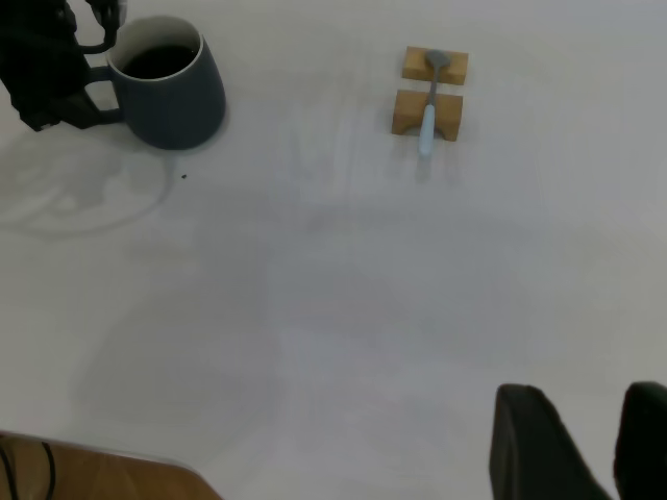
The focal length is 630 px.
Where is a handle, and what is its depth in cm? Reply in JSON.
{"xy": [429, 114], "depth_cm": 55.4}
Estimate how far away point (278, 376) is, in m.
0.473
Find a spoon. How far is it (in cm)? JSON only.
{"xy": [439, 59], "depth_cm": 61.9}
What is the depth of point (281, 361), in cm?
47.8
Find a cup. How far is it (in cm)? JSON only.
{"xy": [174, 111], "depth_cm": 53.3}
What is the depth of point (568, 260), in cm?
52.1
